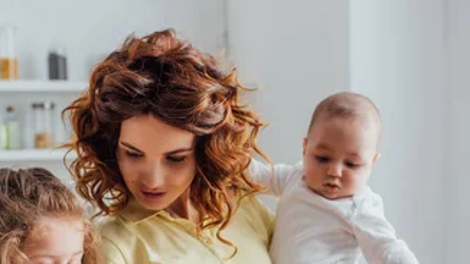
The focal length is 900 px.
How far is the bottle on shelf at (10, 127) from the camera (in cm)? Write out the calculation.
Opposite edges: (11, 105), (11, 150)
Physical size ≈ 19.4 cm
Apparent size = 150 − 105 = 45 px
Depth = focal length × physical size / apparent size = 900 × 19.4 / 45 = 388.0 cm
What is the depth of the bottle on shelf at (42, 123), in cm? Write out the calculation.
Opposite edges: (41, 102), (44, 149)
Physical size ≈ 21.1 cm
Apparent size = √((44 − 41)² + (149 − 102)²) = 47 px
Depth = focal length × physical size / apparent size = 900 × 21.1 / 47 = 404.0 cm
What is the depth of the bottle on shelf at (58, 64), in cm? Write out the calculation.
Opposite edges: (57, 51), (57, 81)
Physical size ≈ 13.3 cm
Apparent size = 81 − 51 = 30 px
Depth = focal length × physical size / apparent size = 900 × 13.3 / 30 = 399.0 cm
